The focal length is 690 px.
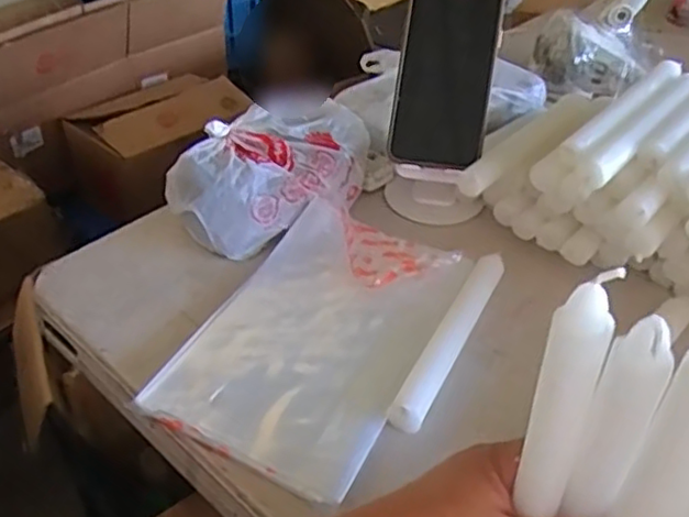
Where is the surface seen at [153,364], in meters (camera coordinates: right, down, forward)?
(-0.139, 0.077, 0.497)

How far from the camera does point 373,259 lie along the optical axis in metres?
0.59

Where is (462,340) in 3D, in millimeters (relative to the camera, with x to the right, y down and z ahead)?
(85, 60, 512)

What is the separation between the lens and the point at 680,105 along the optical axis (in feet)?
1.94

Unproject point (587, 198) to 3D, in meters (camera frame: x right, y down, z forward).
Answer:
(0.187, -0.046, 0.547)

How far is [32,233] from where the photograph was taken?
1.34m

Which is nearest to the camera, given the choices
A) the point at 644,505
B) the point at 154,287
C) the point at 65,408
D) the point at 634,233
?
the point at 644,505

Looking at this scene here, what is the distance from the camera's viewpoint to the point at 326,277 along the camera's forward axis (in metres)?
0.56

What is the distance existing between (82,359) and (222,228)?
0.15 m

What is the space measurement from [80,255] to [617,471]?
0.48 metres

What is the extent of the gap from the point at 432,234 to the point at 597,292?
38.6 centimetres

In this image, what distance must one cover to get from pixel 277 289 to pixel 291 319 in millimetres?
38

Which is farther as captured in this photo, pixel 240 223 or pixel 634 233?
pixel 240 223

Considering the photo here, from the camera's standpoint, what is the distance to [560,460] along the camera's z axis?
1.018 ft

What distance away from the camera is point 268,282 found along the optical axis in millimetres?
568

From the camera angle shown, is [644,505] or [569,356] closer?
[569,356]

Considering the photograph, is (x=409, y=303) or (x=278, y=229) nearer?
(x=409, y=303)

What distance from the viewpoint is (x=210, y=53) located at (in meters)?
2.03

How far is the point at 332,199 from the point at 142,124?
1.06m

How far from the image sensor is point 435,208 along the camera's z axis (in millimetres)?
677

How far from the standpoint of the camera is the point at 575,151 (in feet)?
1.77

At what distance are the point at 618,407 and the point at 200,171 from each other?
40.7 cm

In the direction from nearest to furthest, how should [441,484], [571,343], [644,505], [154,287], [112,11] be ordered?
[571,343] → [644,505] → [441,484] → [154,287] → [112,11]
